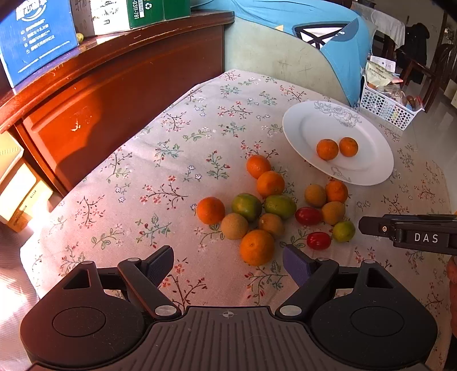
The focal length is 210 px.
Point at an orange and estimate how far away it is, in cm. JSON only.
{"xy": [210, 209], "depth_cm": 21.6}
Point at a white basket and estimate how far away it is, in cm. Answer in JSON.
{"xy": [384, 107], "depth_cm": 92.9}
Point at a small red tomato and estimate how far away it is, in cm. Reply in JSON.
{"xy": [316, 240], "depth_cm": 20.5}
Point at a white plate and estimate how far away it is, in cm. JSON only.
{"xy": [310, 121], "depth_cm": 33.5}
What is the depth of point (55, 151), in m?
0.21
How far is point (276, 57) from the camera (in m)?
0.39
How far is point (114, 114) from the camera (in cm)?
27.8
